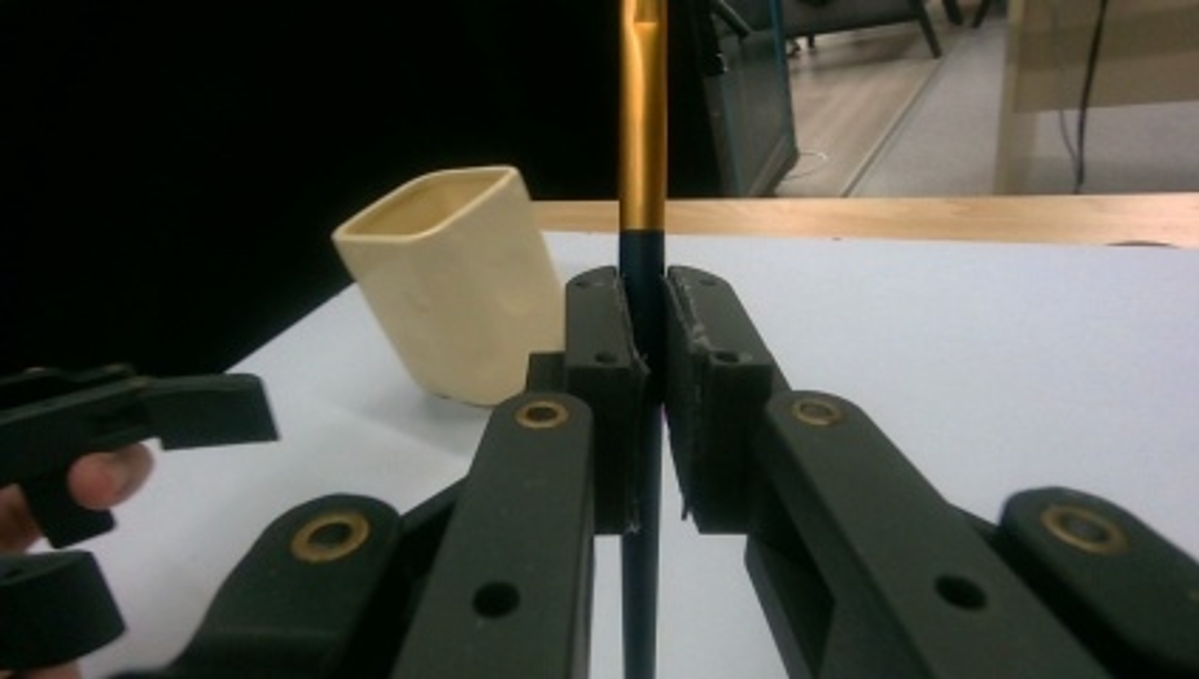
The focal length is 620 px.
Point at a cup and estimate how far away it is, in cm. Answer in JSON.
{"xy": [442, 253], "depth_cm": 28.7}
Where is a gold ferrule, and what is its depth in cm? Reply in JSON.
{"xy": [646, 148], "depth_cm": 10.0}
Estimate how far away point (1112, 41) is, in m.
1.15
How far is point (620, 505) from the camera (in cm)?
8.9
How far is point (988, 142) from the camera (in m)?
1.99
